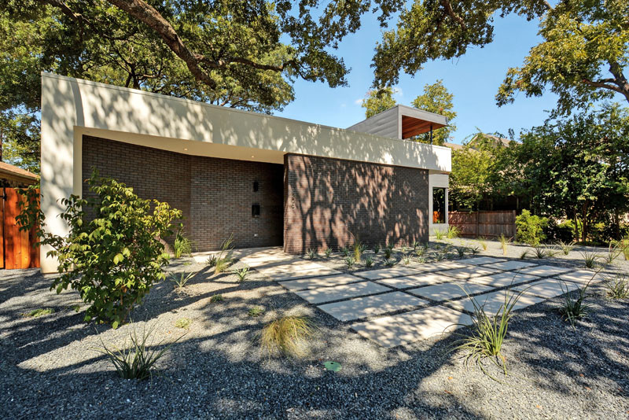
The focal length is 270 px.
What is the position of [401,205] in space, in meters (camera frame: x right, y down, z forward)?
(3.46, -0.17, 10.87)

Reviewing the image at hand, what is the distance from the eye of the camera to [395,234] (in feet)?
35.0

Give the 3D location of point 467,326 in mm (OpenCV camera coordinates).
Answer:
(1704, 1292, 3039)

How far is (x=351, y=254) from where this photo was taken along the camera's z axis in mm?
8359

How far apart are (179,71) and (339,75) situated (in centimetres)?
846

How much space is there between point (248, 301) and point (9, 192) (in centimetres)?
622

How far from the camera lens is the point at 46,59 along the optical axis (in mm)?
9852

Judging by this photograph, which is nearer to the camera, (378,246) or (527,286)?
(527,286)

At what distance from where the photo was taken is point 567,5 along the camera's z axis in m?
9.14

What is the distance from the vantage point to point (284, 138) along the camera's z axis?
826 cm

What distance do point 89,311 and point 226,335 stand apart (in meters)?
1.47

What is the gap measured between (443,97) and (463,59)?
13787mm

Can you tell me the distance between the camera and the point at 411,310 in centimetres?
362

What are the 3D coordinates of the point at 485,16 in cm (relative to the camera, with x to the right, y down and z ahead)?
(508, -574, 811)

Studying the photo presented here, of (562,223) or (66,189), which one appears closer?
(66,189)

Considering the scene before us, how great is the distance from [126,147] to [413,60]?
932 cm

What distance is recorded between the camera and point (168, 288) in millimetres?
4543

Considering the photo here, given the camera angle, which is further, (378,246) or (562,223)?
(562,223)

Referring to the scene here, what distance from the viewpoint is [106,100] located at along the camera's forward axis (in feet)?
20.0

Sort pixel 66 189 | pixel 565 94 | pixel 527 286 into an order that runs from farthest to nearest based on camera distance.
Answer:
pixel 565 94 > pixel 66 189 > pixel 527 286

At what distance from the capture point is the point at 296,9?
7.74 metres

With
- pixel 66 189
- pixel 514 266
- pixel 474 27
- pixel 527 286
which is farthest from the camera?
pixel 474 27

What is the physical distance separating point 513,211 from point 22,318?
15654 mm
